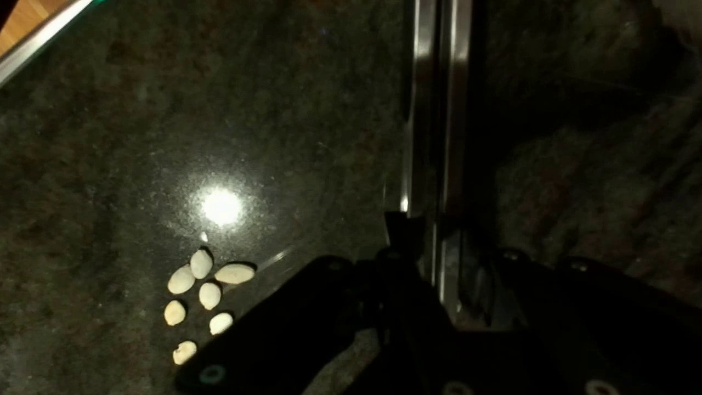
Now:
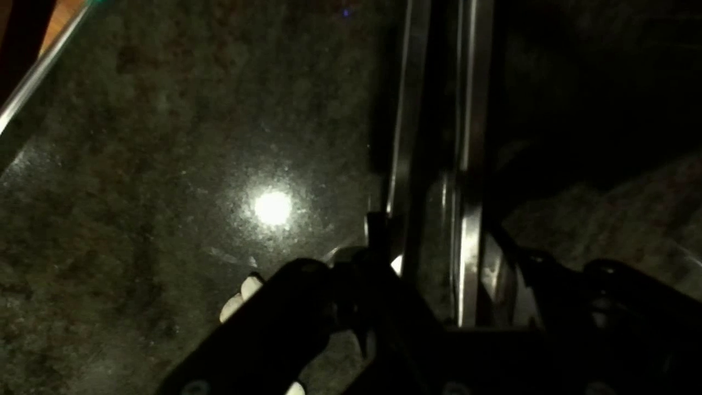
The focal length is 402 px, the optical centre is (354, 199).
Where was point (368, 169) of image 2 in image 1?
[310, 167]
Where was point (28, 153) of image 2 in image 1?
[10, 120]
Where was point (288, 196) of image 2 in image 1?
[242, 183]
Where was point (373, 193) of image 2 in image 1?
[313, 188]
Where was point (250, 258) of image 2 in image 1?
[202, 233]
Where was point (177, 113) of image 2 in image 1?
[155, 103]
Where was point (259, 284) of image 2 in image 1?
[209, 258]
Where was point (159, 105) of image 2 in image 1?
[139, 94]
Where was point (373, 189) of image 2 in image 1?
[313, 184]
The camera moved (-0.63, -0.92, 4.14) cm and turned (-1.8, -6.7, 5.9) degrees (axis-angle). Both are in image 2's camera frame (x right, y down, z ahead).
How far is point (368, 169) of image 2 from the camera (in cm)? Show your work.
Match in image 1: (310, 167)
Lens distortion: small
Without the rotation = (310, 167) rotated by (1.8, 6.7, -5.9) degrees = (353, 157)
Shift in x = 353 − 368 = -15 px
Pixels from centre = 353 − 354 = -1 px
Depth = (focal length × move right − pixels from centre × move ahead) / shift = (402 × (-0.63) − (-1) × 4.14) / (-15) = (-253.26 − (-4.14)) / (-15) = -249.12 / (-15) = 16.6 cm
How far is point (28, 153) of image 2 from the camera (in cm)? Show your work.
Match in image 1: (10, 120)
Lens distortion: small
Without the rotation = (10, 120) rotated by (1.8, 6.7, -5.9) degrees = (77, 145)
Shift in x = 77 − 28 = 49 px
Pixels from centre = 77 − 354 = -277 px
Depth = (focal length × move right − pixels from centre × move ahead) / shift = (402 × (-0.63) − (-277) × 4.14) / 49 = (-253.26 − (-1146.78)) / 49 = 893.52 / 49 = 18.2 cm
